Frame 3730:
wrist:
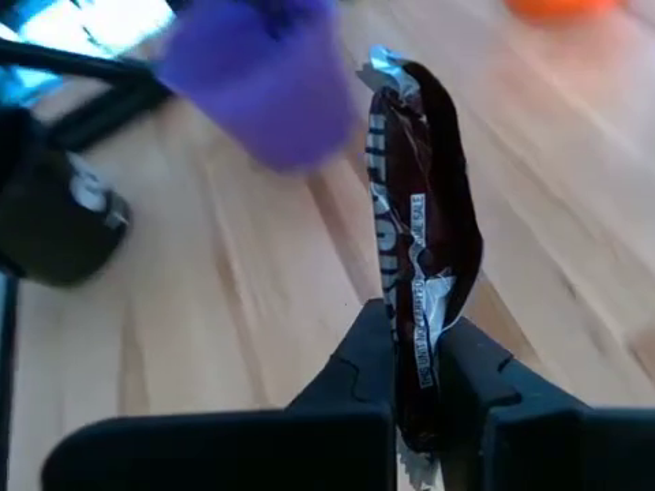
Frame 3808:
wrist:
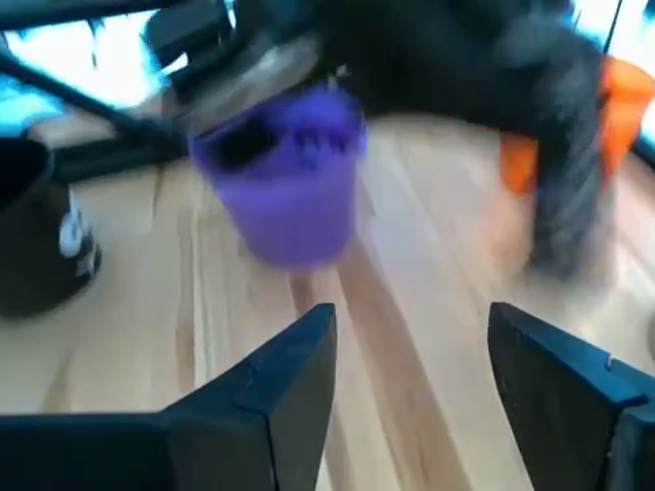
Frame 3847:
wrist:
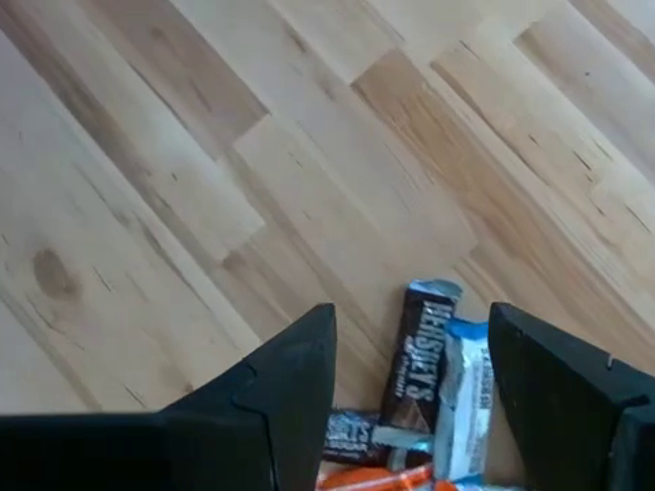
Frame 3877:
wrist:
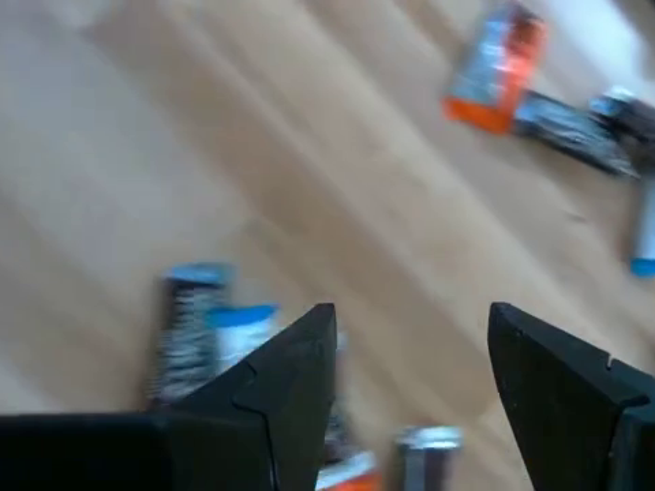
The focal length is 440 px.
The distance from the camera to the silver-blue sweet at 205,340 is 216 millimeters.
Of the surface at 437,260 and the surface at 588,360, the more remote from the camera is the surface at 437,260.
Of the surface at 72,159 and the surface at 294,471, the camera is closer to the surface at 294,471.
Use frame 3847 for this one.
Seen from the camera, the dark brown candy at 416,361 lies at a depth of 225 millimeters.
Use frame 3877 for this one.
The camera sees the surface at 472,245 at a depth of 249 millimeters.
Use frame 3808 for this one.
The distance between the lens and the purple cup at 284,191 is 345 millimeters.
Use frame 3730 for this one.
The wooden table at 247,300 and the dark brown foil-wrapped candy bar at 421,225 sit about 302 millimeters from each other.
